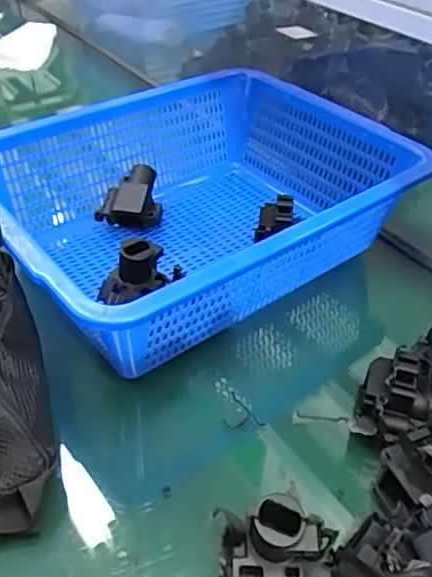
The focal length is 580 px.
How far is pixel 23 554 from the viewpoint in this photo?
386 mm

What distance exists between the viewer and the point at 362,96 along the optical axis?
81.1 cm

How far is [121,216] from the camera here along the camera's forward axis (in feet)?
2.063

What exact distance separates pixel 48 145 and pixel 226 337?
285 millimetres

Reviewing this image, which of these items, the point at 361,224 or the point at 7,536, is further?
the point at 361,224

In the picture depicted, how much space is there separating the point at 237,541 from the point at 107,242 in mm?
374

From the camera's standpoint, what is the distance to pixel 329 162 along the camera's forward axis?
2.206 feet

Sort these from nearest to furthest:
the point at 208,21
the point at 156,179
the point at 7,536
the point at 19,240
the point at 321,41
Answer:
1. the point at 7,536
2. the point at 19,240
3. the point at 156,179
4. the point at 321,41
5. the point at 208,21

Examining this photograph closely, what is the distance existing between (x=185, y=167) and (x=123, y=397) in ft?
1.068

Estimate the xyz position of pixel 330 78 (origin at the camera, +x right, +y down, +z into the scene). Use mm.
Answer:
(161, -295, 803)

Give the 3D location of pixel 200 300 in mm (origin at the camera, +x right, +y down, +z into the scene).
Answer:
(-12, 9, 456)

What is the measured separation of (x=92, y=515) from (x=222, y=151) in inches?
31.22

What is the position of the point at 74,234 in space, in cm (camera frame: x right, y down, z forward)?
(-16.1, -6.1, 65.1)

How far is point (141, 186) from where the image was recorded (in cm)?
62.8

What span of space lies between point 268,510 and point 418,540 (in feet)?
0.294

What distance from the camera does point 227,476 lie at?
0.588 meters

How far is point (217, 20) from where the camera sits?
3.944 feet

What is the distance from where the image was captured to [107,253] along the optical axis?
25.69 inches

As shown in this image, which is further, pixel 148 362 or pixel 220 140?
pixel 220 140

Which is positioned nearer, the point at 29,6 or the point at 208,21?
the point at 208,21

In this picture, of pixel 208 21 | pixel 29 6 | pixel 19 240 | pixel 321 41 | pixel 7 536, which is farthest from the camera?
pixel 29 6

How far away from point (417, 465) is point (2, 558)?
28.4 cm

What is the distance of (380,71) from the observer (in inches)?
31.49
